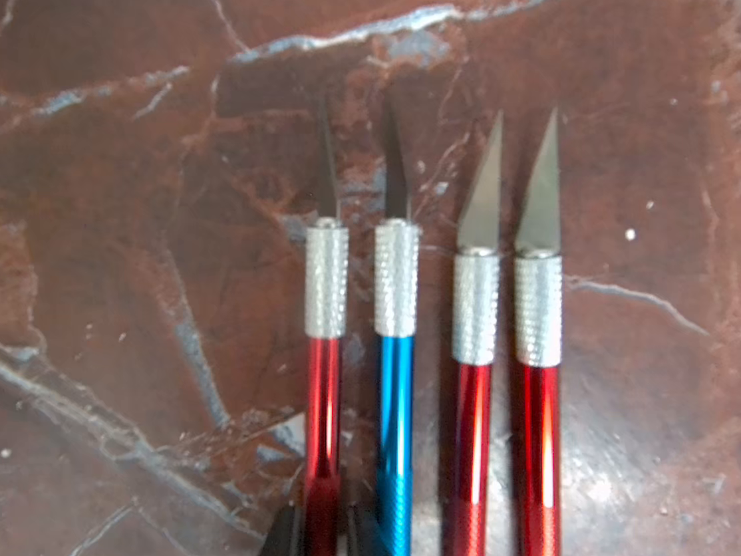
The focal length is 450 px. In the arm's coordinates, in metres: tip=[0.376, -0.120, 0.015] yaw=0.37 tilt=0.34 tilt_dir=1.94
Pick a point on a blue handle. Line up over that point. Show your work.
Blue handle: pixel (395, 416)
Going straight down, the gripper lands at: (323, 528)
Error right in the picture ≈ 0.015 m
Error up in the picture ≈ 0.024 m
Picture right, in the arm's axes = (cos(yaw), sin(yaw)) = (cos(0.37), sin(0.37)) = (0.932, 0.362)
Picture up, in the arm's axes = (-sin(yaw), cos(yaw)) = (-0.362, 0.932)
Move = error right * picture right + error up * picture up = 0.015 * (0.932, 0.362) + 0.024 * (-0.362, 0.932) = (0.005, 0.028) m
New position = tip + move = (0.376, -0.120) + (0.005, 0.028) = (0.381, -0.092) m
Length of the move = sqrt(0.005^2 + 0.028^2) = 0.028 m
Lined up to begin with (within 0.02 m)? 0.028 >= 0.02, so no
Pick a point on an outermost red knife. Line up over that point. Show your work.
Outermost red knife: pixel (324, 404)
Going straight down, the gripper lands at: (323, 528)
Error right in the picture ≈ 0.000 m
Error up in the picture ≈ 0.027 m
Picture right, in the arm's axes = (cos(yaw), sin(yaw)) = (cos(0.37), sin(0.37)) = (0.932, 0.362)
Picture up, in the arm's axes = (-sin(yaw), cos(yaw)) = (-0.362, 0.932)
Move = error right * picture right + error up * picture up = 0.000 * (0.932, 0.362) + 0.027 * (-0.362, 0.932) = (-0.010, 0.025) m
New position = tip + move = (0.376, -0.120) + (-0.010, 0.025) = (0.366, -0.095) m
Length of the move = sqrt((-0.010)^2 + 0.025^2) = 0.027 m
Lined up to begin with (within 0.02 m)? 0.027 >= 0.02, so no
